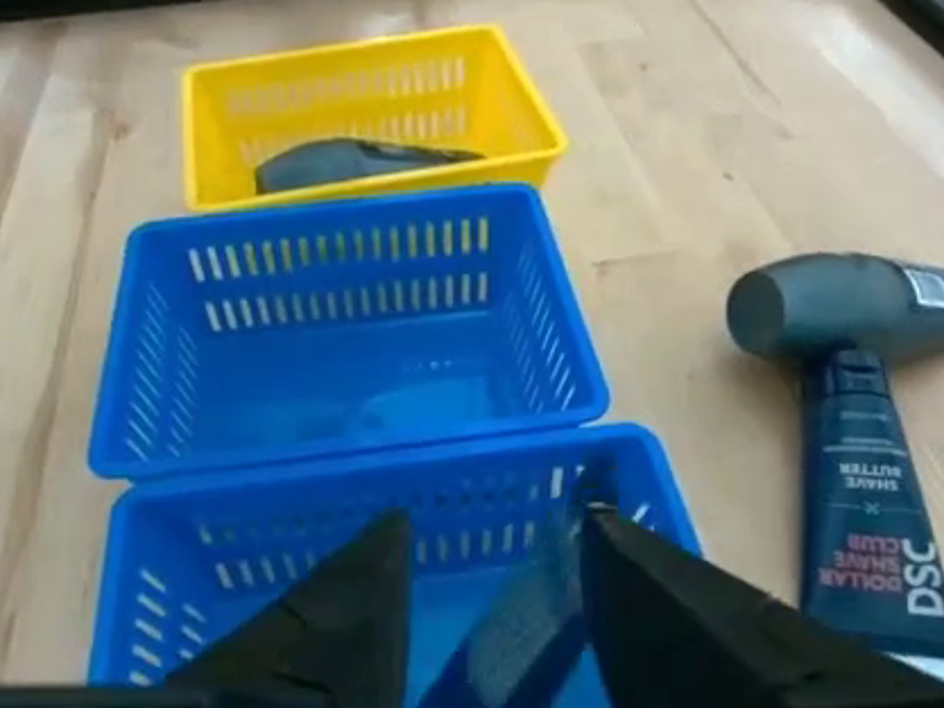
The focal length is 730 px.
1. Gripper needs to go left or right to reach the blue tray @ (345, 326)?
left
2. Gripper needs to go left or right to reach the dark tube @ (874, 584)?
right
3. my fingertips and the yellow tray @ (431, 89): how far apart?
12.3 inches
4. In the end effector frame, what up/down move lines me up with the dark tube @ (874, 584)?
2.9 inches down
5. If the gripper moves 4.5 inches in the direction it points, is it still short of the blue tray @ (345, 326), or not? (Y/N)
Y
